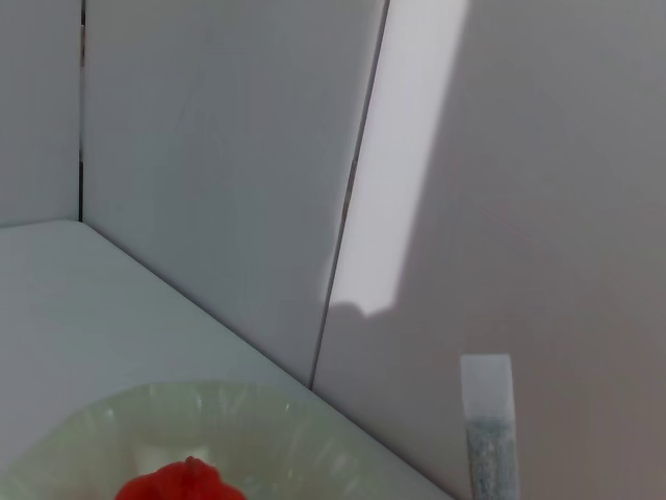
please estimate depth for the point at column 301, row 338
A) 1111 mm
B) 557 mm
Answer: B) 557 mm
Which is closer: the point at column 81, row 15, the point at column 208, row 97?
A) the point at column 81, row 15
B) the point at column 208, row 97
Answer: B) the point at column 208, row 97
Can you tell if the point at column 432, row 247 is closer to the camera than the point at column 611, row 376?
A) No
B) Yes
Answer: A) No
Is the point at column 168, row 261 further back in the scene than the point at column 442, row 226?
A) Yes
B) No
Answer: A) Yes
